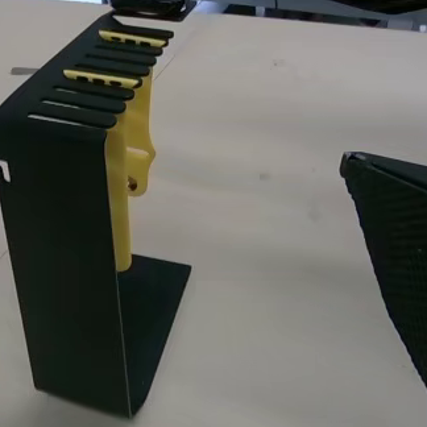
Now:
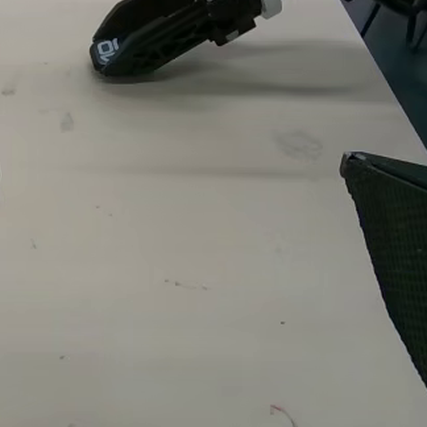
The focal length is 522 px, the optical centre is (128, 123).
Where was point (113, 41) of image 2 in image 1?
hidden
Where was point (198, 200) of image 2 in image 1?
out of view
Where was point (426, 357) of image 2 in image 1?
on the gripper
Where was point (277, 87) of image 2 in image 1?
out of view
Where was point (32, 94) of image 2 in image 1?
[284, 189]
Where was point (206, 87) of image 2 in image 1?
out of view
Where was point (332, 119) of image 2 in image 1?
out of view
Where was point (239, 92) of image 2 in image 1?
out of view
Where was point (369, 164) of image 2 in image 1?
on the gripper
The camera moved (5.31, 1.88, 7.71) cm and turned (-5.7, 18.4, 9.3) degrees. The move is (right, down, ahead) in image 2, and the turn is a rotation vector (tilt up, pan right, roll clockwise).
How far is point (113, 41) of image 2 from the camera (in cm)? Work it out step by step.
In image 1: hidden, so can't triangulate
Depth by eye ≈ 33.9 cm
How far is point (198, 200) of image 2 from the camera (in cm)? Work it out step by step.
In image 1: out of view, so can't triangulate
Depth by eye ≈ 25.6 cm
